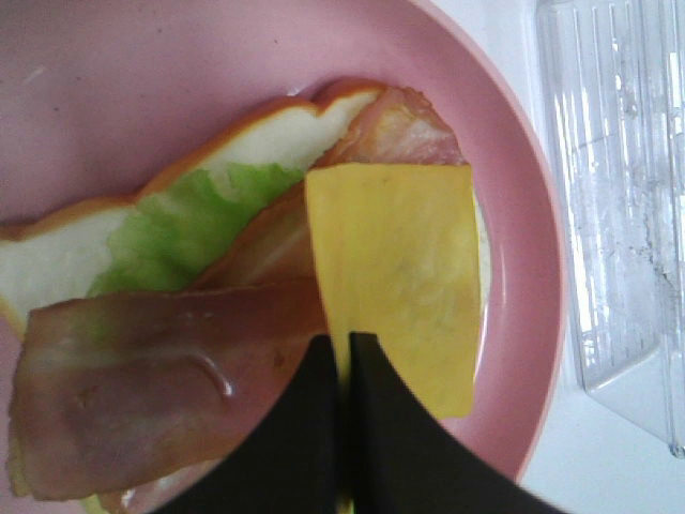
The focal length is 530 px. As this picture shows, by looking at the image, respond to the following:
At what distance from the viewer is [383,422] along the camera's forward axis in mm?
81

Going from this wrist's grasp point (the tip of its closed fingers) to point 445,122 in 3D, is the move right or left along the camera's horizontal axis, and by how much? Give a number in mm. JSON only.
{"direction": "right", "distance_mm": 32}

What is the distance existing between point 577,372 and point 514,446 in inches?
2.82

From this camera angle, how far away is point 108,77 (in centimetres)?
13.4

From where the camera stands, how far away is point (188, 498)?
62 millimetres

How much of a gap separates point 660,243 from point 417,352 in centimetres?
12.6

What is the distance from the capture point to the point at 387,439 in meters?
0.08

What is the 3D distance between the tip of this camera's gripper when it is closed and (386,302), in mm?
27

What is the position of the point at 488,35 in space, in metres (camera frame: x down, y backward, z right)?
(-0.073, -0.197, 0.055)

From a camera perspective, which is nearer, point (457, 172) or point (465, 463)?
point (465, 463)

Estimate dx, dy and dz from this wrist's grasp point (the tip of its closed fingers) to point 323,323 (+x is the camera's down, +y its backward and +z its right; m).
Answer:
(-0.008, -0.017, -0.004)

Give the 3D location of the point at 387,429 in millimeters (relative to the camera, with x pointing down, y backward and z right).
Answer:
(29, -79, 7)

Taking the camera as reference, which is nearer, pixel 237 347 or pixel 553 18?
pixel 237 347

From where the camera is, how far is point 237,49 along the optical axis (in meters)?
0.15

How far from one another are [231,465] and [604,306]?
0.22m

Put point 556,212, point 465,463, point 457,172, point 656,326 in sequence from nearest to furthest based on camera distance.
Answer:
1. point 465,463
2. point 457,172
3. point 556,212
4. point 656,326

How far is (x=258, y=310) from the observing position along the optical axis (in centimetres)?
13.0

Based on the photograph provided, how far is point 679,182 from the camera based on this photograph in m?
0.26

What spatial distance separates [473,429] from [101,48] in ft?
0.57

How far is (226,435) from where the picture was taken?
0.13 m

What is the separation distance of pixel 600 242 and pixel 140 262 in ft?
0.65

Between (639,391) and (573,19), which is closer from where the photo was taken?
(573,19)

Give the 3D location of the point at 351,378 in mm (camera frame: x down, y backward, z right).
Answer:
(27, -100, 2)

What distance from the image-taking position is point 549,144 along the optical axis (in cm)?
21.8

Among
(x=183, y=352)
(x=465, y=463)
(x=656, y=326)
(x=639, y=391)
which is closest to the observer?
(x=465, y=463)

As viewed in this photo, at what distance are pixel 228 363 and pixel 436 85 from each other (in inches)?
4.07

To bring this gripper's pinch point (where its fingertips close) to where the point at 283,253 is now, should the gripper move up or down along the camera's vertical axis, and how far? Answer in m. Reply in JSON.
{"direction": "up", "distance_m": 0.027}
